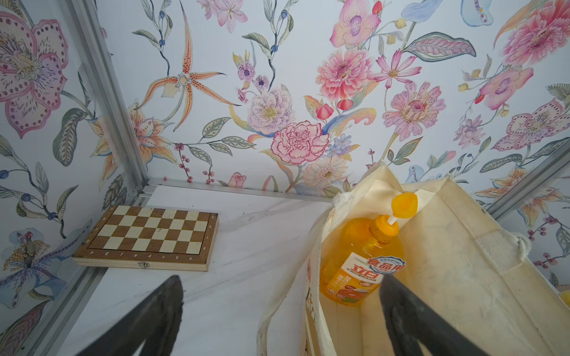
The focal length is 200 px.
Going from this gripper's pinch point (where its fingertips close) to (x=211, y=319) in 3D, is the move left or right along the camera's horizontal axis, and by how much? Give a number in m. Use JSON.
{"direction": "left", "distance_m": 0.128}

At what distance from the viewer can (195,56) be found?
0.410 meters

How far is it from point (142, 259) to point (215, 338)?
7.58 inches

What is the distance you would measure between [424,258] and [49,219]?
24.89 inches

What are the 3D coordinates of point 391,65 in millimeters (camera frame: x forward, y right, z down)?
(440, 241, -222)

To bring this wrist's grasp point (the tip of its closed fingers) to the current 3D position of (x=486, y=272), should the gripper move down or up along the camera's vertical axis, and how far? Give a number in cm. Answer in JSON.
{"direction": "down", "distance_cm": 5.9}

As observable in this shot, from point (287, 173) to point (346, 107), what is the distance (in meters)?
0.238

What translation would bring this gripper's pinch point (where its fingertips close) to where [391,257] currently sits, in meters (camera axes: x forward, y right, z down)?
(0.186, 0.153, 0.060)

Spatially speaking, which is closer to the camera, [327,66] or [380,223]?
[380,223]

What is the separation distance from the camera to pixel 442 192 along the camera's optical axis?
0.932ft

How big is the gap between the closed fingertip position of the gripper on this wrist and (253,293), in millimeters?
361

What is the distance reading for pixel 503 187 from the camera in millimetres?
679

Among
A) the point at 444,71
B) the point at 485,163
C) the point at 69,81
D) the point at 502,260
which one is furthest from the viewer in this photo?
the point at 485,163

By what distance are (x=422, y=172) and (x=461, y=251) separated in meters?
0.450

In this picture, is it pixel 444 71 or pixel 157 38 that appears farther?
pixel 444 71

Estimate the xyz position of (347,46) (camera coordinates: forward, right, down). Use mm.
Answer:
(412, 134, -246)

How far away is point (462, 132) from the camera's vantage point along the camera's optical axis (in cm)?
55.3

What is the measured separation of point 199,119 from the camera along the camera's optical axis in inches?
19.47

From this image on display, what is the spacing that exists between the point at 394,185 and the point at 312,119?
0.286 m

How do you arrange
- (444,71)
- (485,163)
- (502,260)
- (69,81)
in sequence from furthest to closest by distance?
(485,163)
(444,71)
(69,81)
(502,260)

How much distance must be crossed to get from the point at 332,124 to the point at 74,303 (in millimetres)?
624

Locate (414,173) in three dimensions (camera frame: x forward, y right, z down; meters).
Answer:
(0.643, 0.425, 0.000)

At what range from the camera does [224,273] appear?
424 mm

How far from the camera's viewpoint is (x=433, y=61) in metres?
0.439

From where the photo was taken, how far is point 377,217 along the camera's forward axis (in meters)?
0.299

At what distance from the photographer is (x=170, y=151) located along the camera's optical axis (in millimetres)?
546
